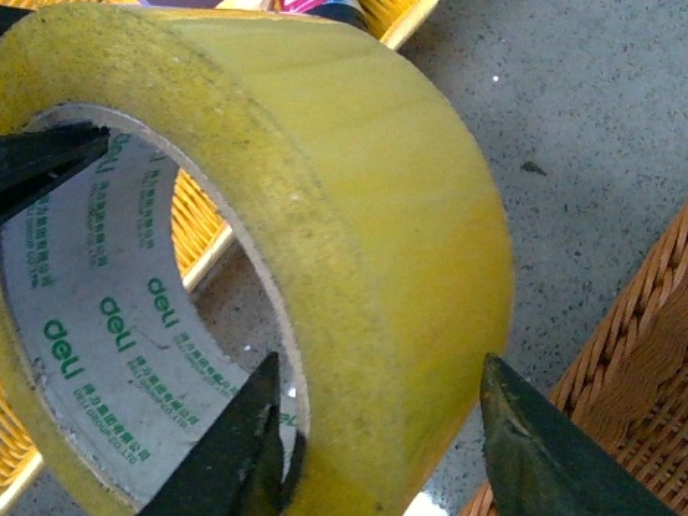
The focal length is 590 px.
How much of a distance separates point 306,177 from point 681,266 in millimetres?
197

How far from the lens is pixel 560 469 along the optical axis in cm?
7.3

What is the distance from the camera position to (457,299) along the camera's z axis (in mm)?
96

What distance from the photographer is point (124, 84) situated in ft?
0.30

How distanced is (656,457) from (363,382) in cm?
22.9

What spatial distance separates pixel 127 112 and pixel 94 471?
0.09 meters

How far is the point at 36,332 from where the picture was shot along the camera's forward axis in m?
0.14

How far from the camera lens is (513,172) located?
32.0 centimetres

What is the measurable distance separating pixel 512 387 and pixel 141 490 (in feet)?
0.31

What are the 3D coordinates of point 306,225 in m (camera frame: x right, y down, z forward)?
(-0.005, -0.005, 0.082)

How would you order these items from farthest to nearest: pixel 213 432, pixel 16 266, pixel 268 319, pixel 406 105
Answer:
pixel 268 319, pixel 16 266, pixel 406 105, pixel 213 432

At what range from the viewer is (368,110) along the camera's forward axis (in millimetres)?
95

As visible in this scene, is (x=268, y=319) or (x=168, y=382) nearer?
(x=168, y=382)

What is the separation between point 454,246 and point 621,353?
158 millimetres

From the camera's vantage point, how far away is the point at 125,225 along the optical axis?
155 millimetres

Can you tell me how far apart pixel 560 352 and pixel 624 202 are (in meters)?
0.08

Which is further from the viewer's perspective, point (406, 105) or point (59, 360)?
point (59, 360)

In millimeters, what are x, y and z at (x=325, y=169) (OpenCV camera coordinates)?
(-3, -12, 82)

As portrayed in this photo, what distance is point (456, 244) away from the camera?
98 mm

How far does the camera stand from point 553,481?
74mm

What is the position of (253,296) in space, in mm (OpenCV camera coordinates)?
(-53, 22, 343)

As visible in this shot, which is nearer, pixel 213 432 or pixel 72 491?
pixel 213 432

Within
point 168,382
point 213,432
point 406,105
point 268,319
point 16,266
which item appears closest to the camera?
point 213,432
